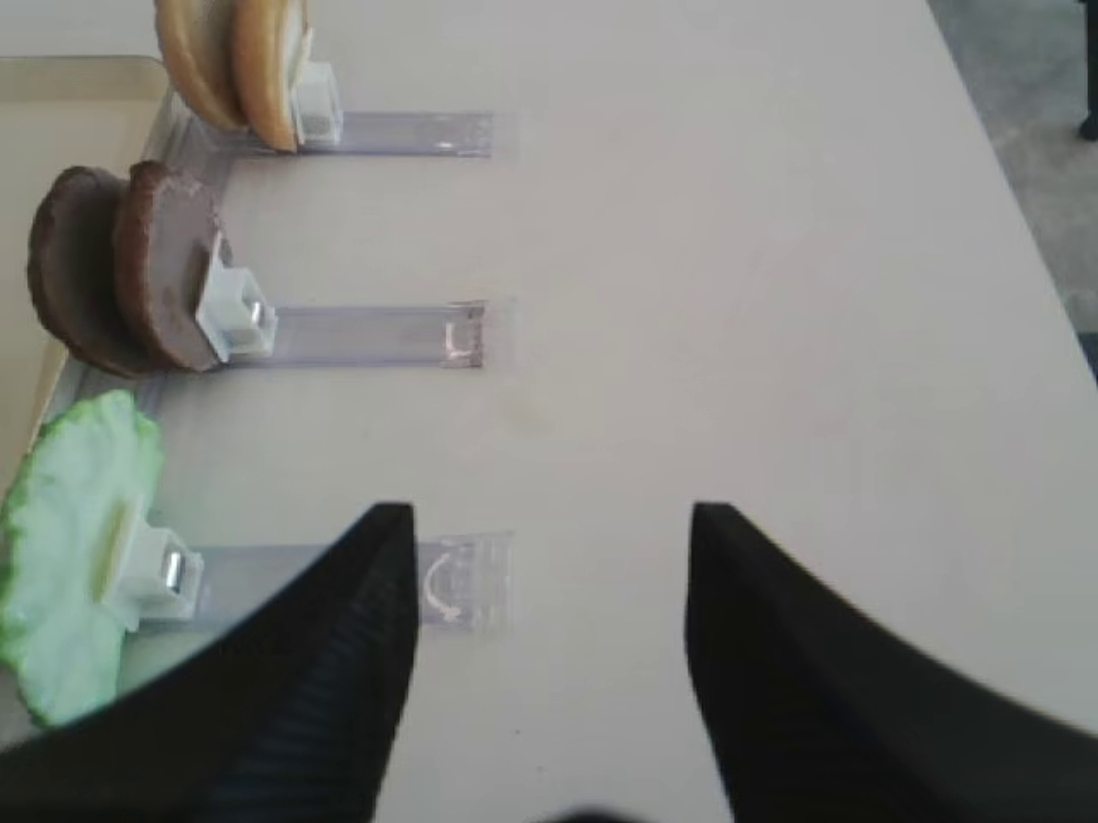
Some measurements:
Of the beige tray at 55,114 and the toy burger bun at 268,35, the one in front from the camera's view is the toy burger bun.
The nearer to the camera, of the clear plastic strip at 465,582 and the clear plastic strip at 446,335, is the clear plastic strip at 465,582.
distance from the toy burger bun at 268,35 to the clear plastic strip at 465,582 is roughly 283 millimeters
